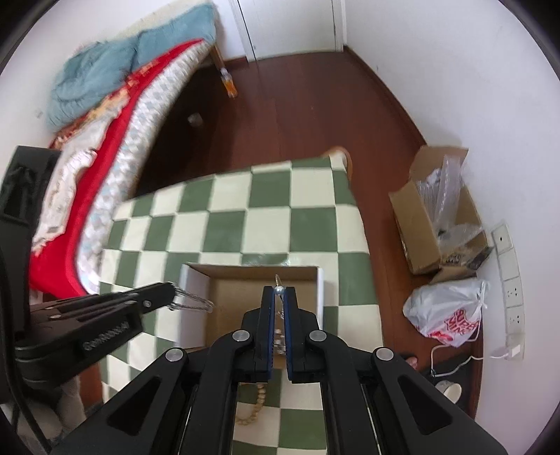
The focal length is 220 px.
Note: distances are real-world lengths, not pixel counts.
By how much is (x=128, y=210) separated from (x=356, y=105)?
128.1cm

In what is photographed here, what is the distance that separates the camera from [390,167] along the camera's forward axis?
870 millimetres

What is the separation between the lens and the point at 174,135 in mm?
1216

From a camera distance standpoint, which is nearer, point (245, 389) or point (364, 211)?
point (245, 389)

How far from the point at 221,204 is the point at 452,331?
711 mm

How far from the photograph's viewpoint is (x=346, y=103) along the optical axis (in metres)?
1.08

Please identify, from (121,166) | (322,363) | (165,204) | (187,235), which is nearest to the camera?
(322,363)

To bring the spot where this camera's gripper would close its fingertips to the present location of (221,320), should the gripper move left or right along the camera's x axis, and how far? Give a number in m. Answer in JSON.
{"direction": "left", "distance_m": 0.087}

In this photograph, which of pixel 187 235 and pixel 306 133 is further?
pixel 306 133

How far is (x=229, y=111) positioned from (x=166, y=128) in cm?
49.5

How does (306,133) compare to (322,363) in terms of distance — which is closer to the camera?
(322,363)

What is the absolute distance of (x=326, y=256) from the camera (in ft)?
1.04

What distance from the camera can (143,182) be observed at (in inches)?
43.30

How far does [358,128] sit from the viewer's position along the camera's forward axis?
986 mm

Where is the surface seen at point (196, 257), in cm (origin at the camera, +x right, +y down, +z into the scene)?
(-14.2, 3.4, 35.3)

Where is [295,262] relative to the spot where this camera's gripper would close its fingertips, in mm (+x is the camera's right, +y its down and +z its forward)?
(25, 1, 192)

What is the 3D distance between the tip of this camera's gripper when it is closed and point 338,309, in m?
0.19

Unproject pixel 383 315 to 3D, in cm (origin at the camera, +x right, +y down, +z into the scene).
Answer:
(36.3, 26.9, 65.2)

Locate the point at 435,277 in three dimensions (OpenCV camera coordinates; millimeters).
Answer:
(486, 122, 532)

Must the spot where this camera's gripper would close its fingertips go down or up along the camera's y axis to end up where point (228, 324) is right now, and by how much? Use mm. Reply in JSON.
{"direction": "down", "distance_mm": 94}

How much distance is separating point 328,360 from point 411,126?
4.108ft

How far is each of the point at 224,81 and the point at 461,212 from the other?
155.1cm

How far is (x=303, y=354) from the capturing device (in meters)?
0.07

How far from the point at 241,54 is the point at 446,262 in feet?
7.37

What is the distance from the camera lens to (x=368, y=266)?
0.990 feet

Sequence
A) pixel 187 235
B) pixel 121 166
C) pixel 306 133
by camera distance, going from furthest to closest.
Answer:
pixel 306 133 > pixel 121 166 > pixel 187 235

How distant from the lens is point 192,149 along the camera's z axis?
112.3 cm
